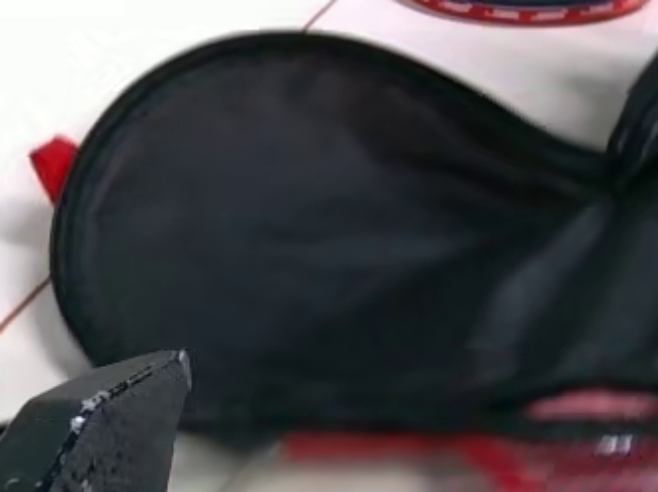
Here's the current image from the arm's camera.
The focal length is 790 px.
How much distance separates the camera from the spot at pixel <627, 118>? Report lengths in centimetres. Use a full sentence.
The spot at pixel <627, 118> is at a depth of 30.0 cm.
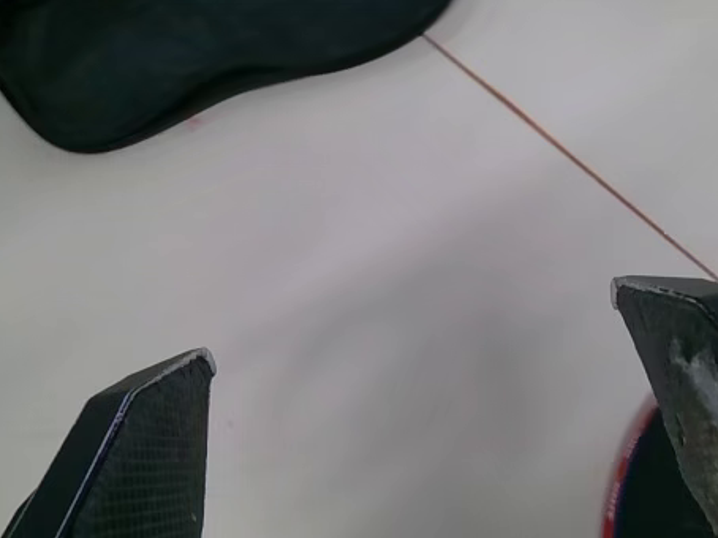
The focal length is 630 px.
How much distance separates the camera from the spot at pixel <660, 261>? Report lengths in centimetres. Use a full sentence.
The spot at pixel <660, 261> is at a depth of 28.1 cm.
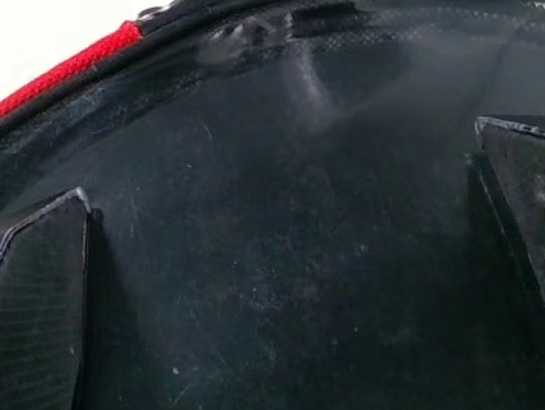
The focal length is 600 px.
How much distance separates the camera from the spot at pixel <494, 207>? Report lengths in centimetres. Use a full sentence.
The spot at pixel <494, 207> is at a depth of 10.1 cm.
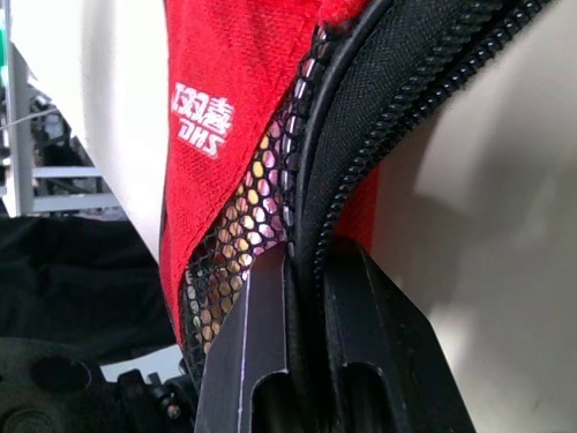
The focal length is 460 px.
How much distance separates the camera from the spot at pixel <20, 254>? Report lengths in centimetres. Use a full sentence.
The spot at pixel <20, 254> is at a depth of 81.9 cm.
